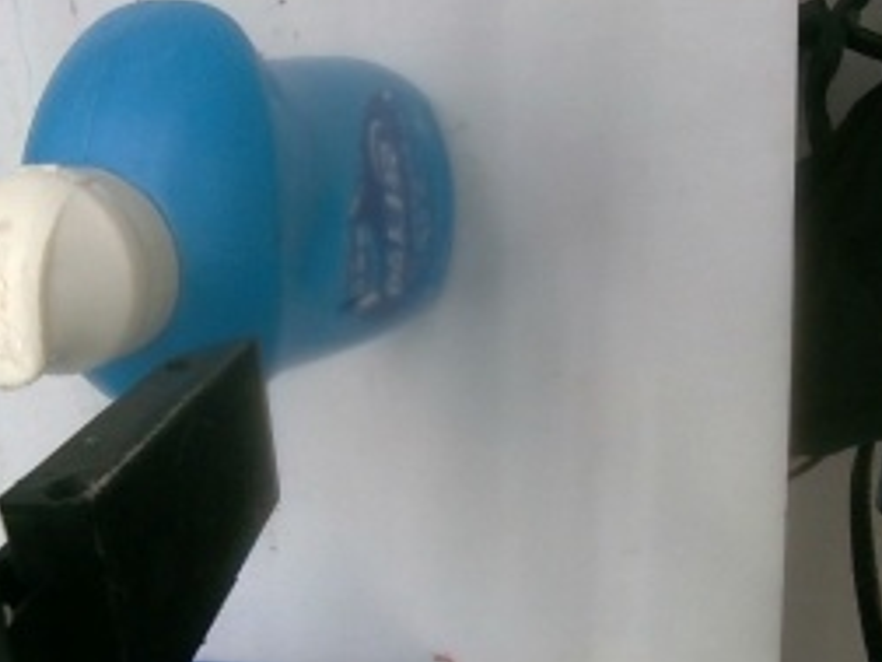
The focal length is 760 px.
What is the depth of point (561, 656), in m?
0.337
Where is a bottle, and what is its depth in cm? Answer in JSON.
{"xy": [218, 208], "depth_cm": 13.7}
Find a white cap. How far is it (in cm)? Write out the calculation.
Location: (61, 243)
Edge pixels: (33, 165), (84, 369)
Size in pixels = sqrt((84 - 33)**2 + (369 - 165)**2) = 210 px
Real size ~ 3.3 cm
Depth = focal length * real size / size in pixels = 760 * 3.3 / 210 = 11.9 cm
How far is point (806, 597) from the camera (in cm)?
105.7
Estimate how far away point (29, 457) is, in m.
0.354
